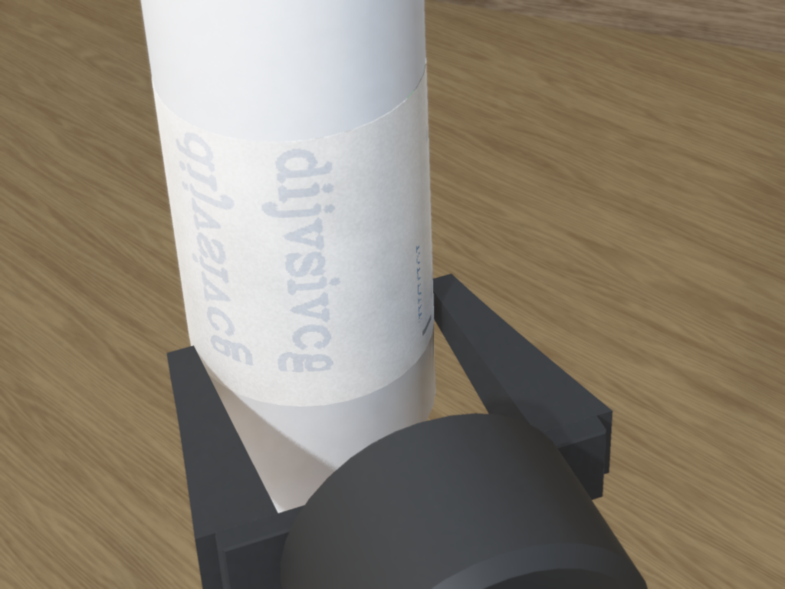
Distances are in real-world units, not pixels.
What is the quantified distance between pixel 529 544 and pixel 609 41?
8.315ft

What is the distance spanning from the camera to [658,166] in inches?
97.81

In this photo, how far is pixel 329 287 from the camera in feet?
1.310

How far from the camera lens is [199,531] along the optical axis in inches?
14.95

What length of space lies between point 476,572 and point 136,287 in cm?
217.9

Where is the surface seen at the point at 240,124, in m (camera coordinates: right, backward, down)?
(-0.031, -0.372, -0.035)

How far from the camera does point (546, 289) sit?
7.522ft

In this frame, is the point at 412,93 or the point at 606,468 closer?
the point at 412,93

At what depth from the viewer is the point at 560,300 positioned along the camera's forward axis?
7.440 feet

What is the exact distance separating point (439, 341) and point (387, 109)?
1868 mm

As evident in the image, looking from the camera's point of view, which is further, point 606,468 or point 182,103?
point 606,468

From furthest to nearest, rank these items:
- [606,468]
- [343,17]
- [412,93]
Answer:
[606,468] > [412,93] > [343,17]

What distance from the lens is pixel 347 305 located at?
0.404m

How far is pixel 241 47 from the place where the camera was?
35.9 cm

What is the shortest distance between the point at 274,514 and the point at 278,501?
0.074m

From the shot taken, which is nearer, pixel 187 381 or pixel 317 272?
pixel 317 272

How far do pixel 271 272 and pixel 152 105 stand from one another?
2.585 metres

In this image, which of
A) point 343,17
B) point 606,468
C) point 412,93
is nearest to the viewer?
point 343,17

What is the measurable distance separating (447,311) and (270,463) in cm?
5.6

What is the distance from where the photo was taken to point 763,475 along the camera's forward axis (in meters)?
1.930

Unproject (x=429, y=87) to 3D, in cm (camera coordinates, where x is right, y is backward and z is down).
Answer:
(5.8, -280.7, -32.2)

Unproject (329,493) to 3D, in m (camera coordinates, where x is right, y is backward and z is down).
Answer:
(-0.013, -0.366, 0.040)

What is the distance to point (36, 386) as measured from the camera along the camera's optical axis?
2.333 meters
